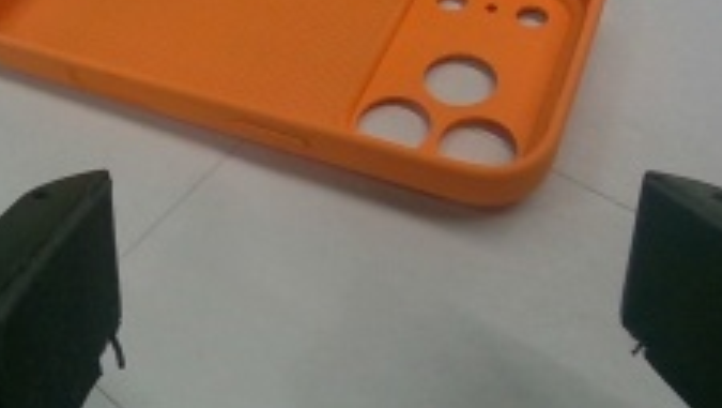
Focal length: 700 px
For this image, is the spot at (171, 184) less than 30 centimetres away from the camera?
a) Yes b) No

a

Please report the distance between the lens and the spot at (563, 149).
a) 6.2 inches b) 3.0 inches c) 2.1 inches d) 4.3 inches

a

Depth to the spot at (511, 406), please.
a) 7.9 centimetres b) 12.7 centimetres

b

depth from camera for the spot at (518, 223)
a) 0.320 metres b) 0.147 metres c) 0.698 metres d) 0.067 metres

b

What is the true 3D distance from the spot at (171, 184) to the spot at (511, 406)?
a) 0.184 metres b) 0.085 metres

b

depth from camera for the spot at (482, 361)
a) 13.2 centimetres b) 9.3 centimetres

a

